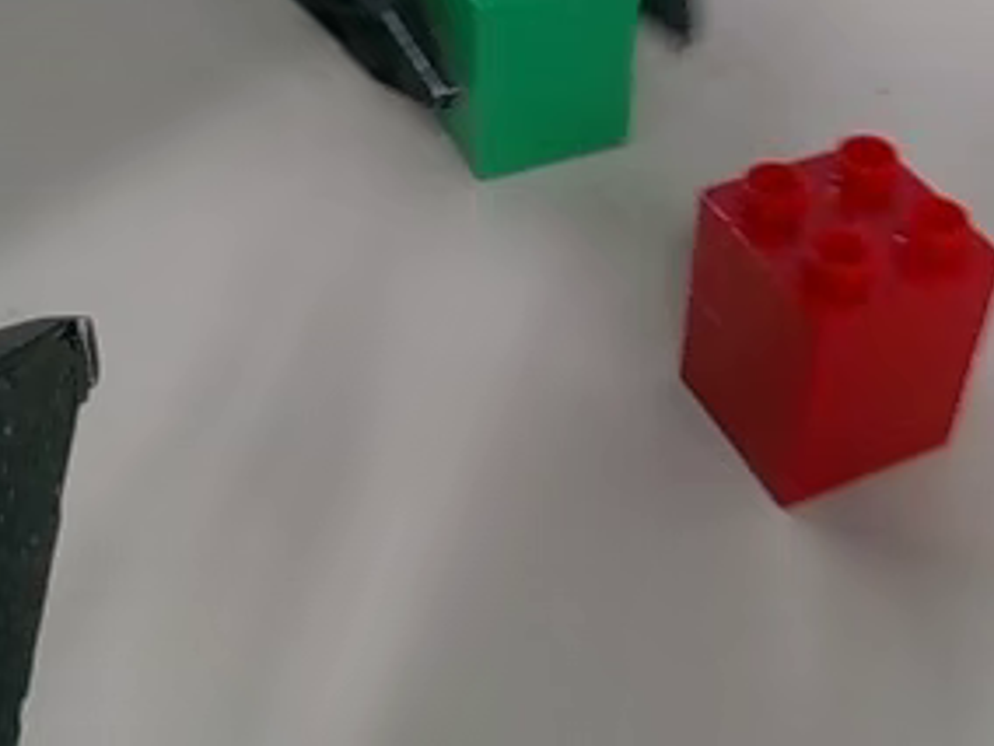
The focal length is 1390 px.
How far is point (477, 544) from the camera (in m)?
0.199
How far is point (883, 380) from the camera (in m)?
0.195
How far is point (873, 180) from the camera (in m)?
0.196
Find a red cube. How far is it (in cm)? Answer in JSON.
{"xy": [831, 313], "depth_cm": 18.4}
